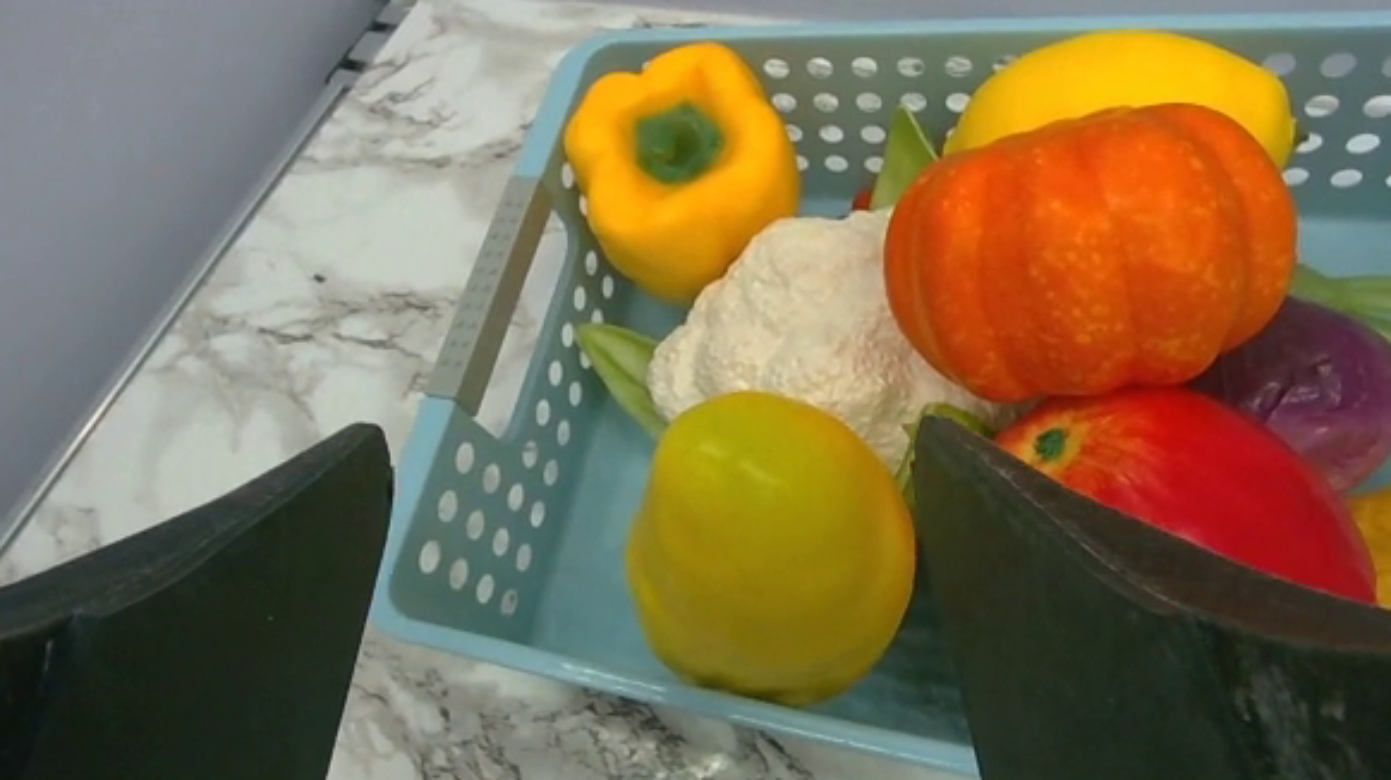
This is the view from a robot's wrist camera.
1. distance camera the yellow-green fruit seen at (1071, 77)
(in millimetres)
248
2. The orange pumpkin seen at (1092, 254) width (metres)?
0.054
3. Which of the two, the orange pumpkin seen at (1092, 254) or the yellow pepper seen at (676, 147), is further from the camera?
yellow pepper
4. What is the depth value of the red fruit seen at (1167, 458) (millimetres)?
175
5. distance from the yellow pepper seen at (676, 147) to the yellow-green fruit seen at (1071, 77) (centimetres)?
11.4
